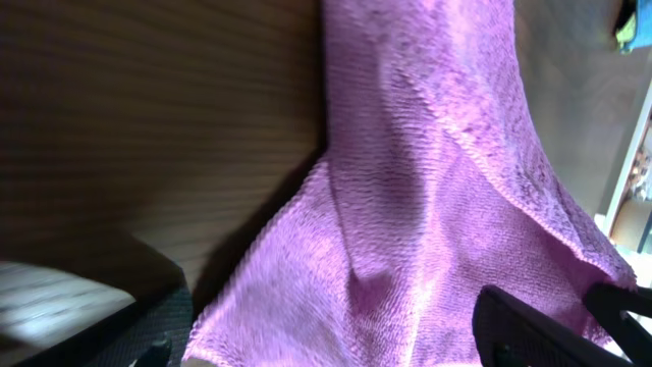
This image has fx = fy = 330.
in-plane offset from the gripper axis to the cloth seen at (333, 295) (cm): right 0.3, down 2.1
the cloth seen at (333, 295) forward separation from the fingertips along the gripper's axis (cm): 2.4
